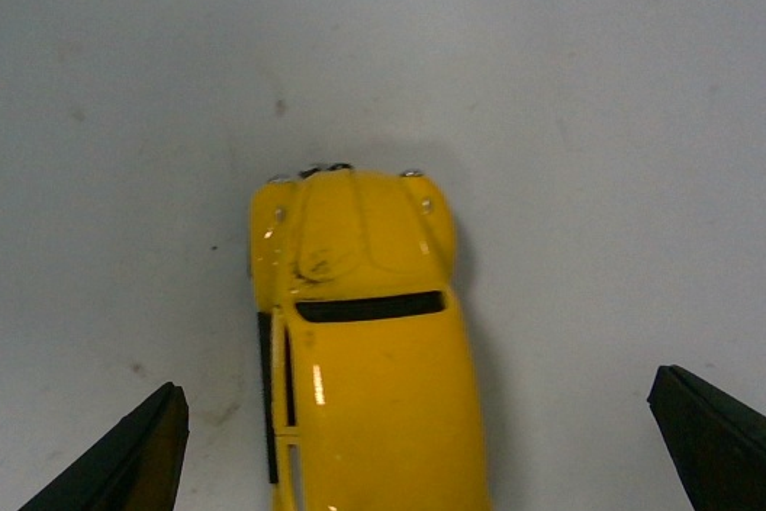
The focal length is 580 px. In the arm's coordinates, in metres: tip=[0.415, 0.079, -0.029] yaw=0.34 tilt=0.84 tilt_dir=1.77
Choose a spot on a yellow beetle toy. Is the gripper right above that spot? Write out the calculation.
Yellow beetle toy: at (370, 411)
Spot straight below the gripper: (390, 389)
Error right in the picture ≈ -0.004 m
Error up in the picture ≈ -0.004 m
Picture right, in the arm's axes = (cos(yaw), sin(yaw)) = (cos(0.34), sin(0.34)) = (0.943, 0.333)
Picture up, in the arm's axes = (-sin(yaw), cos(yaw)) = (-0.333, 0.943)
Move = error right · picture right + error up · picture up = -0.004 · (0.943, 0.333) + (-0.004) · (-0.333, 0.943) = (-0.002, -0.005) m
Target = tip + move = (0.415, 0.079) + (-0.002, -0.005) = (0.413, 0.074) m
Length of the move = √((-0.002)² + (-0.005)²) = 0.005 m
Lined up (within 0.02 m)? 0.005 < 0.02, so yes
